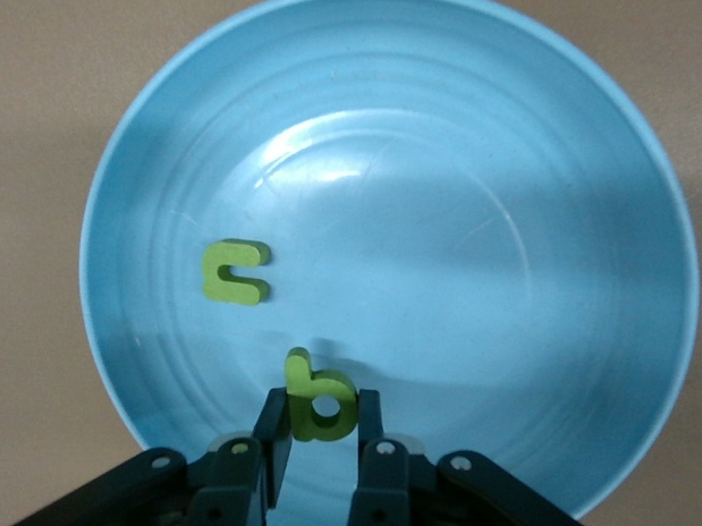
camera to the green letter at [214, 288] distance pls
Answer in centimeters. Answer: That's 16.3 centimeters.
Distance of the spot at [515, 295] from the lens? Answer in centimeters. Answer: I'd say 15.5 centimeters.
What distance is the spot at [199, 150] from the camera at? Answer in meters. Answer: Somewhere near 0.156 meters.
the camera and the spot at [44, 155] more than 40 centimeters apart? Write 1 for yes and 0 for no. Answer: 0
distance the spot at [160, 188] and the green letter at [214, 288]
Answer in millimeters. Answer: About 41 millimeters apart.
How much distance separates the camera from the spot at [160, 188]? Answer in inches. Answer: The spot at [160, 188] sits about 6.2 inches away.
